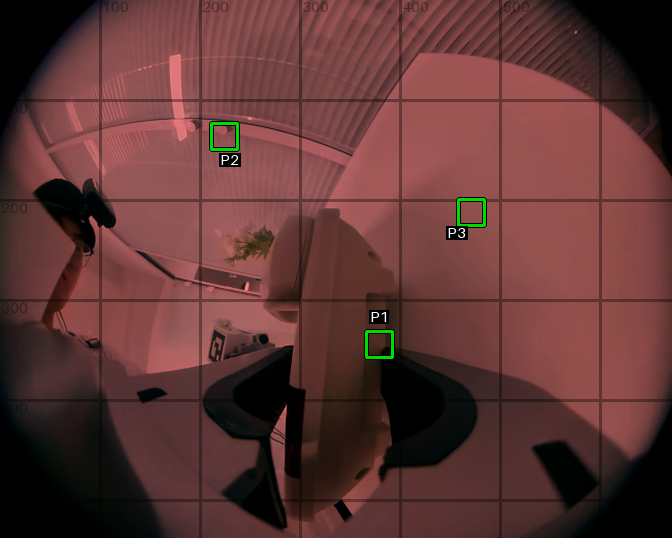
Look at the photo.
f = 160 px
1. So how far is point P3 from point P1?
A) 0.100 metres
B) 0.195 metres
A
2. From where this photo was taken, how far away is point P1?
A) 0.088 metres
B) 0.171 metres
A
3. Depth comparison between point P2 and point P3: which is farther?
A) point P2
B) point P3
A
